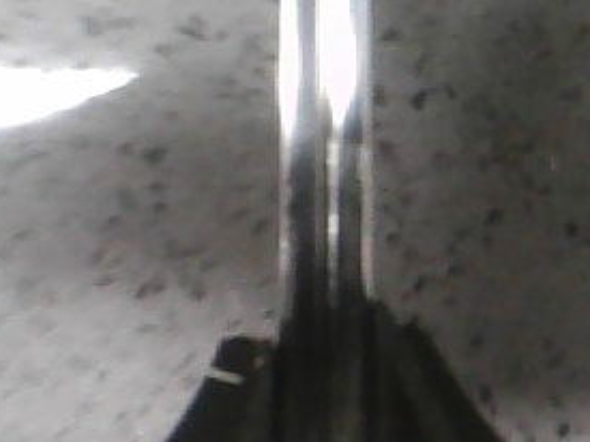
the spot at (13,325) depth estimate: 14.2 cm
depth of the spot at (546,22): 12.7 cm
distance camera to the spot at (310,402): 12.8 cm
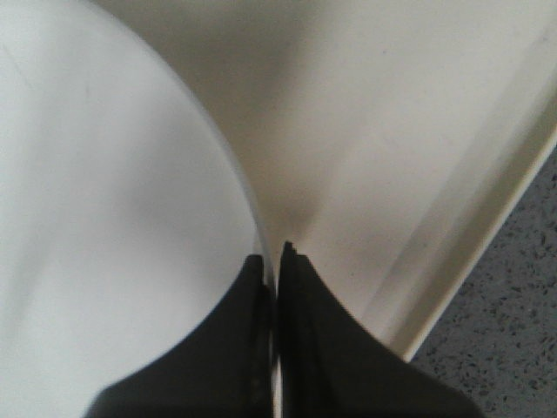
the spot at (443,281) depth estimate: 15.4 cm
depth of the spot at (355,332): 8.0 cm
distance camera to the spot at (216,102): 15.0 cm
